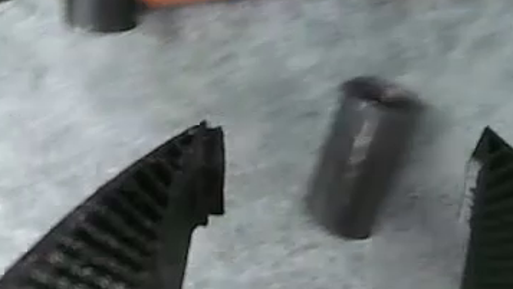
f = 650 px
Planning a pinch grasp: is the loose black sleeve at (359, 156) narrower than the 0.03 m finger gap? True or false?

true

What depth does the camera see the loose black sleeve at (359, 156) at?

approx. 14.1 cm

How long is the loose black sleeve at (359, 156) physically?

approx. 3.6 cm

